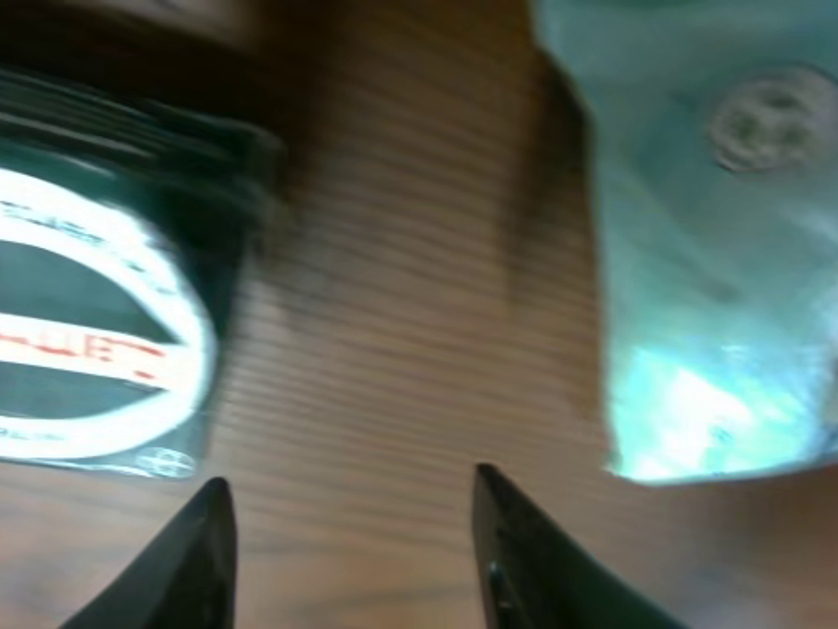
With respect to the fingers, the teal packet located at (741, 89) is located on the right.
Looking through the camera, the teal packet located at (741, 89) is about 0.066 meters away.
